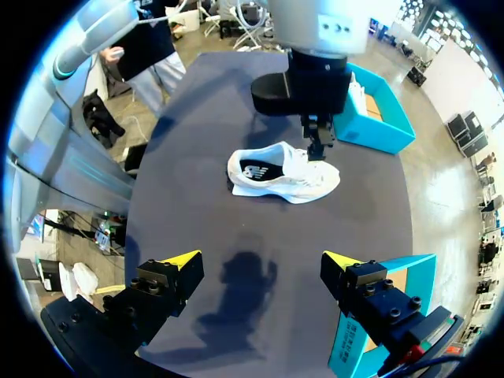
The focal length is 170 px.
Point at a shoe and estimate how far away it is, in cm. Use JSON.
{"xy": [293, 176], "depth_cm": 34.6}
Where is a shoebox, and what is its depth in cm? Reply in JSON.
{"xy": [386, 130], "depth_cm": 39.8}
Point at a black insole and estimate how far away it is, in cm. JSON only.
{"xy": [257, 171], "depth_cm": 40.0}
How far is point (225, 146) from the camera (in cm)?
46.3
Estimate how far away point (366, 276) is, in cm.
6.6
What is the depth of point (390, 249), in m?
0.405
